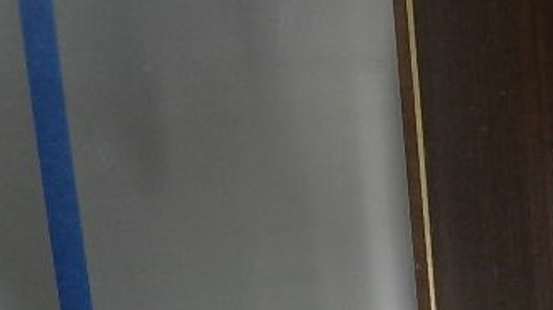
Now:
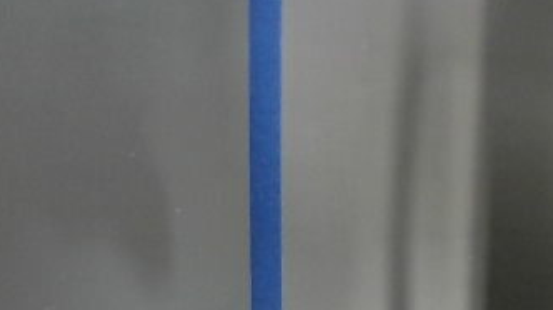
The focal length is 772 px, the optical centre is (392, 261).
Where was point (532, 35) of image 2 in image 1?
[327, 41]
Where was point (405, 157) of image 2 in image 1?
[206, 166]
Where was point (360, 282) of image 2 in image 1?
[173, 285]
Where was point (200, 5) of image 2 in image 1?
out of view
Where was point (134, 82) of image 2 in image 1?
out of view
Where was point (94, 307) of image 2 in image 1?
out of view
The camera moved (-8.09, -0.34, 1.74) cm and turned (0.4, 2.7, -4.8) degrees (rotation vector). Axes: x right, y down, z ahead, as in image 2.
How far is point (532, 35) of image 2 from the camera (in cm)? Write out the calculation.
In image 1: (327, 41)
Lens distortion: small
Corrected for the turn = (327, 41) rotated by (-0.4, -2.7, 4.8) degrees = (309, 40)
Parallax in x = 309 - 532 = -223 px
Pixels from centre = 309 - 392 = -83 px
Depth = (focal length · move right - pixels from centre · move ahead) / parallax = (772 · (-8.09) - (-83) · 1.74) / (-223) = (-6245.48 - (-144.42)) / (-223) = -6101.06 / (-223) = 27.4 cm
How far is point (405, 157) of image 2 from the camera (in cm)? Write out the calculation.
In image 1: (206, 166)
Lens distortion: small
Corrected for the turn = (206, 166) rotated by (-0.4, -2.7, 4.8) degrees = (176, 153)
Parallax in x = 176 - 405 = -229 px
Pixels from centre = 176 - 392 = -216 px
Depth = (focal length · move right - pixels from centre · move ahead) / parallax = (772 · (-8.09) - (-216) · 1.74) / (-229) = (-6245.48 - (-375.84)) / (-229) = -5869.64 / (-229) = 25.6 cm
